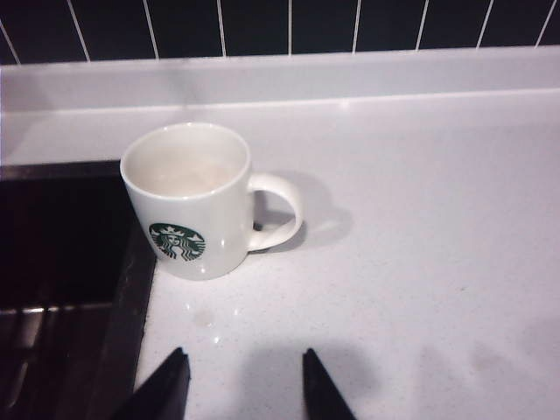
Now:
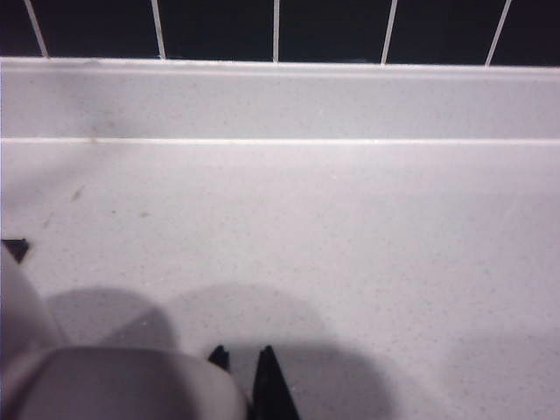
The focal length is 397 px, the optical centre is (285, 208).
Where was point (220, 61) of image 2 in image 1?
[257, 56]
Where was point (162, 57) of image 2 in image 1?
[224, 55]
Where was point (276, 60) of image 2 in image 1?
[290, 53]
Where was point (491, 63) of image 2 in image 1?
[419, 47]
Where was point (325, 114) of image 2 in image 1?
[320, 84]
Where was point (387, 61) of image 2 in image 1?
[356, 50]
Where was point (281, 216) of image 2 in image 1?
[298, 143]
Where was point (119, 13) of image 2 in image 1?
[201, 32]
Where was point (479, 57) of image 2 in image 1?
[412, 43]
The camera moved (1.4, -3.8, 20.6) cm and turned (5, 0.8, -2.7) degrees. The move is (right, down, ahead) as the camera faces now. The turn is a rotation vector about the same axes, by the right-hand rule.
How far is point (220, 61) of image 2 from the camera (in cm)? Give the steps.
Same point in image 1: (257, 56)
Lens distortion: small
Without the rotation = (257, 56) rotated by (-5, -0.8, 2.7) degrees = (259, 93)
Shift in x = 259 - 220 = 39 px
Pixels from centre = 259 - 285 = -26 px
Depth = (focal length * move right - pixels from centre * move ahead) / shift = (397 * 1.4 - (-26) * 20.6) / 39 = (555.8 - (-535.6)) / 39 = 1091.4 / 39 = 28.0 cm
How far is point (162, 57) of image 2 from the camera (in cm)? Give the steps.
Same point in image 1: (224, 55)
Lens distortion: small
Without the rotation = (224, 55) rotated by (-5, -0.8, 2.7) degrees = (226, 91)
Shift in x = 226 - 162 = 64 px
Pixels from centre = 226 - 285 = -59 px
Depth = (focal length * move right - pixels from centre * move ahead) / shift = (397 * 1.4 - (-59) * 20.6) / 64 = (555.8 - (-1215.4)) / 64 = 1771.2 / 64 = 27.7 cm
